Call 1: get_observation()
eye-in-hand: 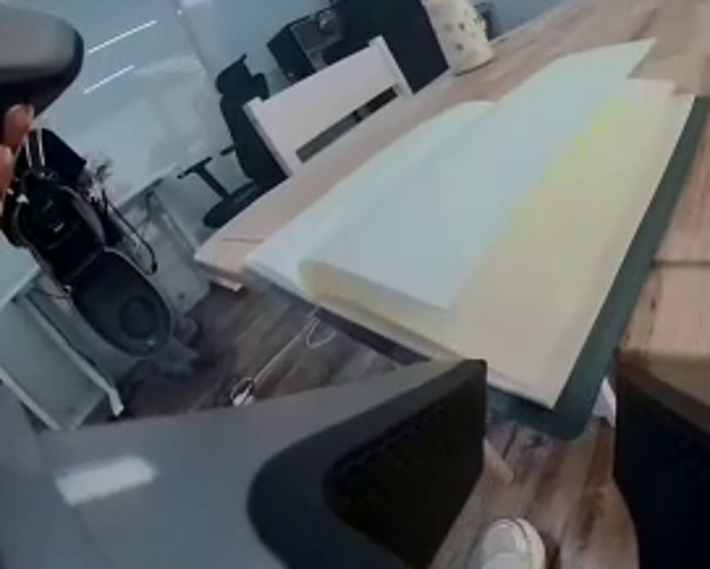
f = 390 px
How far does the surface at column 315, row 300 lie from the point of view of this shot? The camera is 21.5 cm from the surface at column 315, row 300.
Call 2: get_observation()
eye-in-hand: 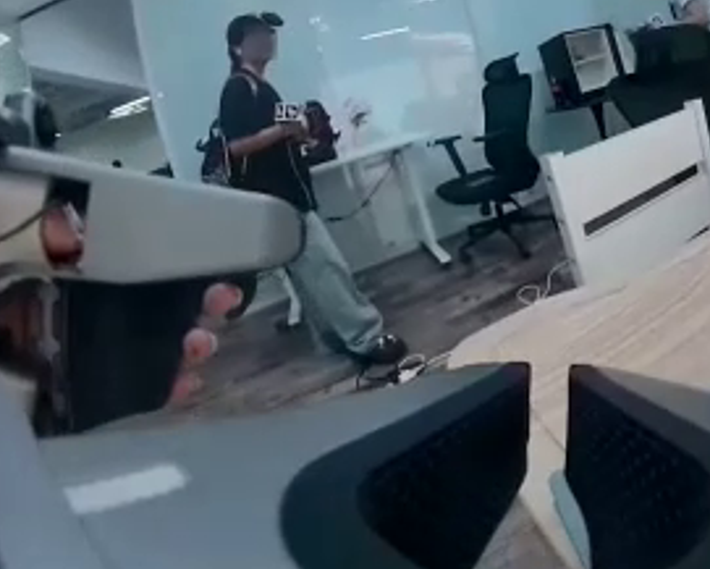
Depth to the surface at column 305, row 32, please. It's about 237.3 cm away.
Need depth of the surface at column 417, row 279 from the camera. 238.5 cm, roughly.
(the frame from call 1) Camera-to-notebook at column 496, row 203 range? It's 15.8 cm away.
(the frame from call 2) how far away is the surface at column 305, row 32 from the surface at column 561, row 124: That's roughly 196.0 cm.
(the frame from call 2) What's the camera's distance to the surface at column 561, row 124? Somewhere near 249.2 cm.
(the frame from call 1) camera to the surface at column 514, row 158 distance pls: The camera is 17.3 cm from the surface at column 514, row 158.
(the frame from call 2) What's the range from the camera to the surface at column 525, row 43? It's roughly 235.7 cm from the lens.
